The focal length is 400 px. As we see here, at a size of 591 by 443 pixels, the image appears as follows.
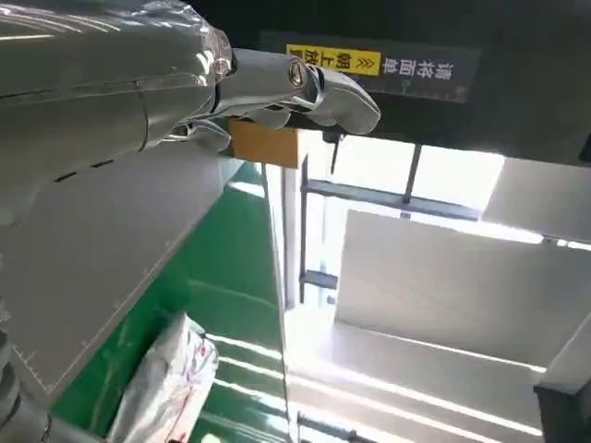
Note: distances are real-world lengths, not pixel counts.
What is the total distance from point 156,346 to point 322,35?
1.357ft

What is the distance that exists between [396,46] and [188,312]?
0.451m

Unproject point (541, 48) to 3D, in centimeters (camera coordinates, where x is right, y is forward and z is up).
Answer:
(20.5, 33.5, 14.5)

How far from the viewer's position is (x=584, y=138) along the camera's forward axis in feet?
1.200

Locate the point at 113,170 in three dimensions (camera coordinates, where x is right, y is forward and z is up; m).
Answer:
(-0.175, 0.372, 0.049)

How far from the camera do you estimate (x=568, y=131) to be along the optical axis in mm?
366

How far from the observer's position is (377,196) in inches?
99.73

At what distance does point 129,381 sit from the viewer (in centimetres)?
46.2

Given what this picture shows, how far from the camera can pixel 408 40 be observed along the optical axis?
36.0 centimetres

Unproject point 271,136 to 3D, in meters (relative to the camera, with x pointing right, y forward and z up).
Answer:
(-0.038, 0.623, 0.134)

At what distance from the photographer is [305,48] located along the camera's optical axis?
38.8cm

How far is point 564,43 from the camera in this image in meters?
0.329

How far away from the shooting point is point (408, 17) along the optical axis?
0.351 meters

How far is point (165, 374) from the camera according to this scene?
0.486 metres

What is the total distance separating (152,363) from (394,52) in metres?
0.445
